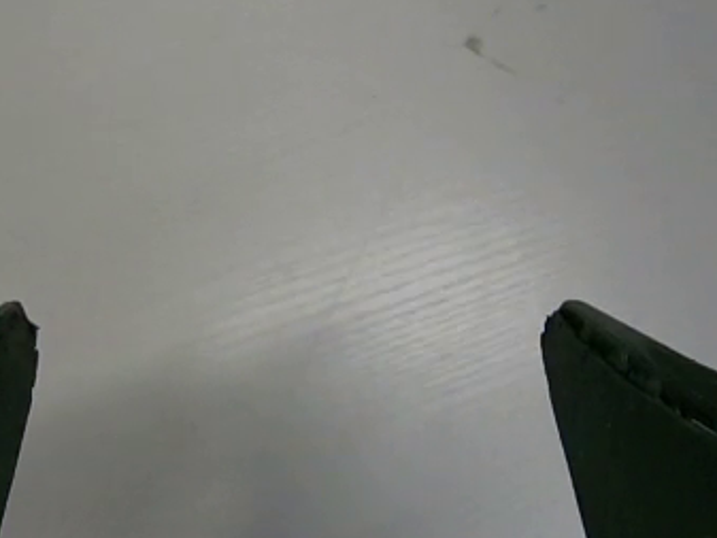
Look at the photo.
I'd like to know how much farther the spot at [711, 105] is than the spot at [669, 388] from where the camera is. In cm, please. Just the number.
Answer:
21.9
Estimate the true distance between the spot at [201, 207] and the spot at [669, 388]. In cm, please. Just the number.
Answer:
22.7
Please report the distance between the lens and the spot at [454, 317]. In cm, please. Just the number.
Answer:
30.8
How far does the camera sit from the spot at [456, 432]? In cm, please. Just the number.
Answer:
30.3
